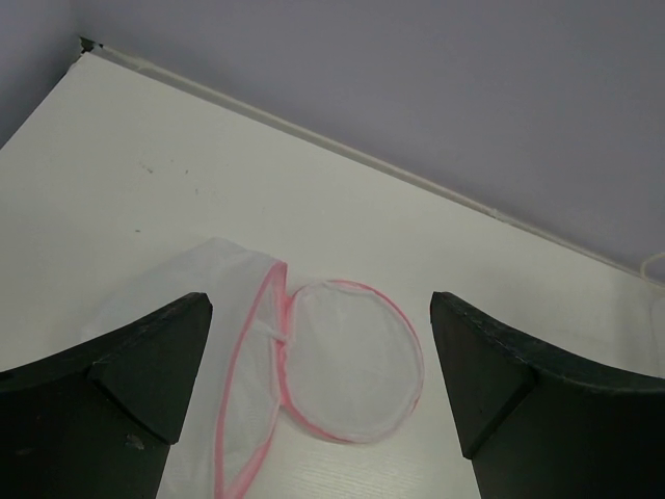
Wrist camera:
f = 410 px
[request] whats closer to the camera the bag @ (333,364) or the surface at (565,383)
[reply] The surface at (565,383).
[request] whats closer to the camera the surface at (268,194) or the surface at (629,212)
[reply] The surface at (268,194).
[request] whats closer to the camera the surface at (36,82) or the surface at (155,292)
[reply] The surface at (155,292).
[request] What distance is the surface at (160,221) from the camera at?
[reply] 413 millimeters.
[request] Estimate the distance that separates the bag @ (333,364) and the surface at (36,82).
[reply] 459 millimeters.
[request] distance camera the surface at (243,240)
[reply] 438 millimeters.
